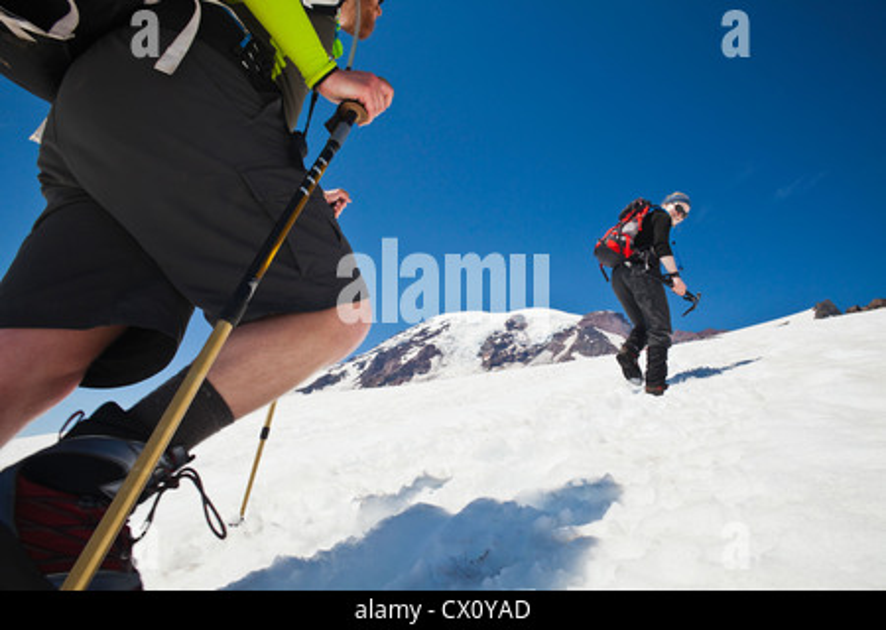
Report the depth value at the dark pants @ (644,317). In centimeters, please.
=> Around 329.4 cm.
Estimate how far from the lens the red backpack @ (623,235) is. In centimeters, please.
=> The depth is 335.5 cm.
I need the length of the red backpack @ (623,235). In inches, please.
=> Maybe 21.3 in.
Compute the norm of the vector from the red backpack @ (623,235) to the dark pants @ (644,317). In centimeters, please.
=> Somewhere around 56.0 cm.
